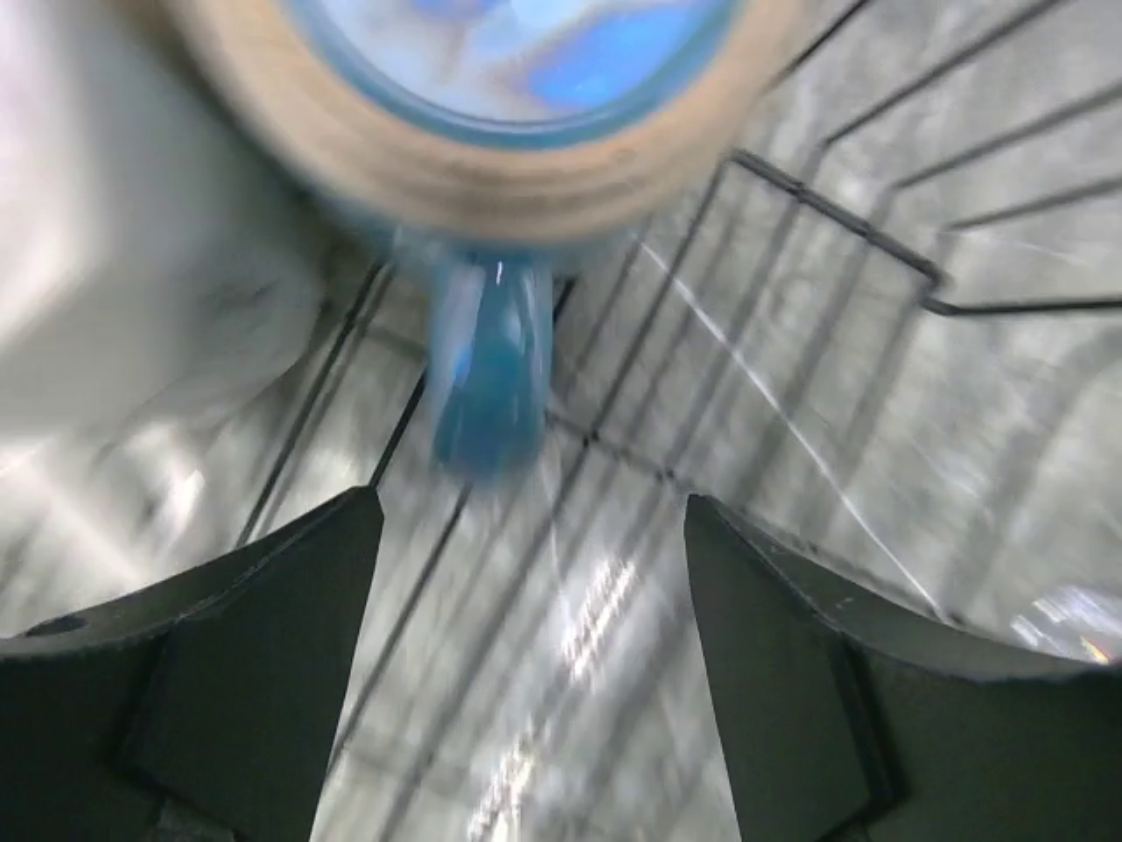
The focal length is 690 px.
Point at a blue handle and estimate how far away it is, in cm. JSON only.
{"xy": [493, 306], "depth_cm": 10.3}
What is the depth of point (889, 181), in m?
0.240
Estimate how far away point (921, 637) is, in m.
0.074
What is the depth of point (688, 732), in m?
0.248
